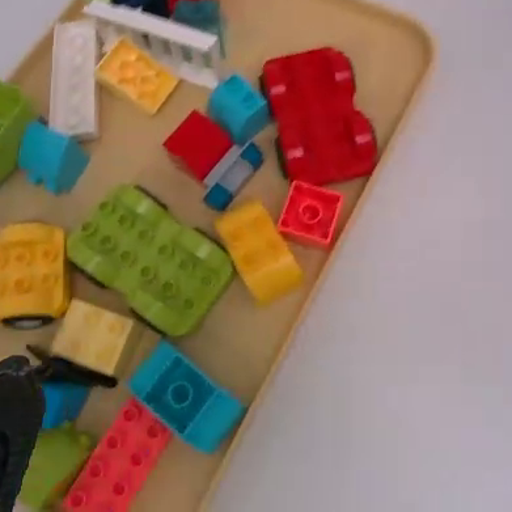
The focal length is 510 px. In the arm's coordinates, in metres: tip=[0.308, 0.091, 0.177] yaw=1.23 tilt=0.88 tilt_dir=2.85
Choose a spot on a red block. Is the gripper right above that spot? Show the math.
Red block: pixel (117, 469)
Spot straight below the gripper: (309, 416)
Error right in the image ≈ -0.104 m
Error up in the image ≈ -0.027 m
Image right, in the arm's axes = (cos(yaw), sin(yaw)) = (cos(1.23), sin(1.23)) = (0.334, 0.942)
Image up, in the arm's axes = (-sin(yaw), cos(yaw)) = (-0.942, 0.334)
Move = error right × image right + error up × image up = -0.104 × (0.334, 0.942) + (-0.027) × (-0.942, 0.334) = (-0.009, -0.107) m
Goal = tip + move = (0.308, 0.091) + (-0.009, -0.107) = (0.299, -0.016) m
Length of the move = √((-0.009)² + (-0.107)²) = 0.107 m
Lined up (within 0.02 m)? 0.107 ≥ 0.02, so no
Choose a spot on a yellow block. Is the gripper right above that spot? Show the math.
Yellow block: pixel (265, 262)
Spot straight below the gripper: (309, 416)
Error right in the image ≈ -0.024 m
Error up in the image ≈ 0.082 m
Image right, in the arm's axes = (cos(yaw), sin(yaw)) = (cos(1.23), sin(1.23)) = (0.334, 0.942)
Image up, in the arm's axes = (-sin(yaw), cos(yaw)) = (-0.942, 0.334)
Move = error right × image right + error up × image up = -0.024 × (0.334, 0.942) + 0.082 × (-0.942, 0.334) = (-0.085, 0.005) m
Goal = tip + move = (0.308, 0.091) + (-0.085, 0.005) = (0.223, 0.096) m
Length of the move = √((-0.085)² + 0.005²) = 0.085 m
Lined up (within 0.02 m)? 0.085 ≥ 0.02, so no
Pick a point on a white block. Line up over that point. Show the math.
White block: pixel (72, 113)
Spot straight below the gripper: (309, 416)
Error right in the image ≈ -0.158 m
Error up in the image ≈ 0.191 m
Image right, in the arm's axes = (cos(yaw), sin(yaw)) = (cos(1.23), sin(1.23)) = (0.334, 0.942)
Image up, in the arm's axes = (-sin(yaw), cos(yaw)) = (-0.942, 0.334)
Move = error right × image right + error up × image up = -0.158 × (0.334, 0.942) + 0.191 × (-0.942, 0.334) = (-0.233, -0.085) m
Goal = tip + move = (0.308, 0.091) + (-0.233, -0.085) = (0.075, 0.006) m
Length of the move = √((-0.233)² + (-0.085)²) = 0.248 m
Already lined up (within 0.02 m)? 0.248 ≥ 0.02, so no
